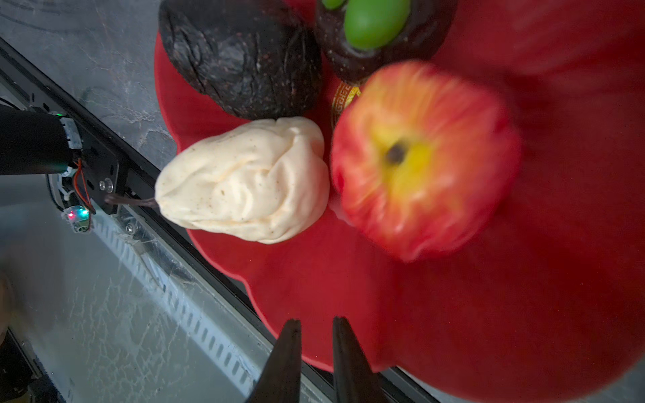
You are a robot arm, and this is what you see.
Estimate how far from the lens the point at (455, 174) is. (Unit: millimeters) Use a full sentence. The z-distance from the camera to the point at (455, 174) is 66 mm.
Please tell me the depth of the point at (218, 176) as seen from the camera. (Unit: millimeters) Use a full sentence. Measured from the camera, the point at (218, 176) is 99 mm away.
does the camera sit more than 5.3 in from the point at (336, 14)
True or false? false
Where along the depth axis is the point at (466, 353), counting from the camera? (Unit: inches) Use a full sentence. In camera coordinates, the point at (466, 353) has a depth of 3.8 in.
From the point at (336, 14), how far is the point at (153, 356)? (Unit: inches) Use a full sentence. The actual distance between the point at (336, 14) and the point at (153, 356) is close to 14.4 in.
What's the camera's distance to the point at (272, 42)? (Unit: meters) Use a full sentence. The depth of the point at (272, 42) is 0.101 m.
